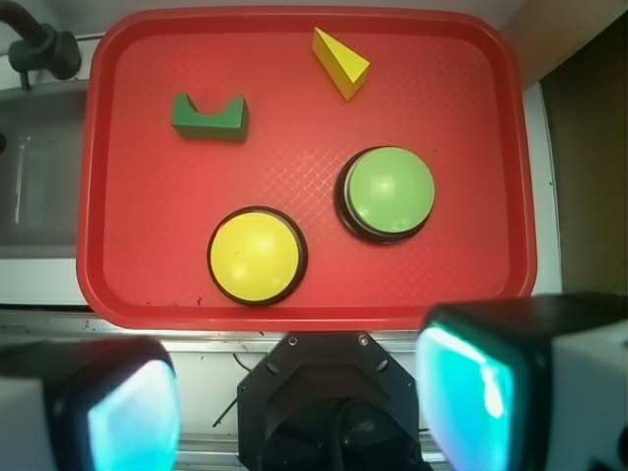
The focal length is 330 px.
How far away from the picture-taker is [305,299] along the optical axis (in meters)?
0.295

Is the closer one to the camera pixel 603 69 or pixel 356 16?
pixel 603 69

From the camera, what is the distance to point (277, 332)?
0.953ft

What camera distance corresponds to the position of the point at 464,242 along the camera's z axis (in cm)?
31.0

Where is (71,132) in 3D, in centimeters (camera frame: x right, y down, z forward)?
(-24.1, -10.3, 30.1)

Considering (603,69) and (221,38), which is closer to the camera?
(603,69)

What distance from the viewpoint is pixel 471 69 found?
0.328m

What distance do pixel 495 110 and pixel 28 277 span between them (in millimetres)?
491

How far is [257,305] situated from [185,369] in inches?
3.52

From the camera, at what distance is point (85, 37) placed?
312mm

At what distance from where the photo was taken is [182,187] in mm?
298

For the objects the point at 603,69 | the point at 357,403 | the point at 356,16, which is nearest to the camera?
the point at 357,403

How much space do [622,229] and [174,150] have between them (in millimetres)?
395

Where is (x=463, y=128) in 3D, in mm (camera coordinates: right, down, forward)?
(147, -105, 320)

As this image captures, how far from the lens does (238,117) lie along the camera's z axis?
0.280 m

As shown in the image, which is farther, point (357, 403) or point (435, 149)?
point (435, 149)

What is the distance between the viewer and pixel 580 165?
293 mm

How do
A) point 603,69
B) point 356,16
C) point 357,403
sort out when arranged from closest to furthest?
point 357,403 → point 603,69 → point 356,16

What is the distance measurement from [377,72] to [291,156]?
0.121 meters

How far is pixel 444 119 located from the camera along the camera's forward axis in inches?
12.58

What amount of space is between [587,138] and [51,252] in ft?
1.678

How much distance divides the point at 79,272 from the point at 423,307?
0.314 meters

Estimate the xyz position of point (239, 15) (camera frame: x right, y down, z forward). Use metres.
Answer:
(-0.071, -0.213, 0.303)
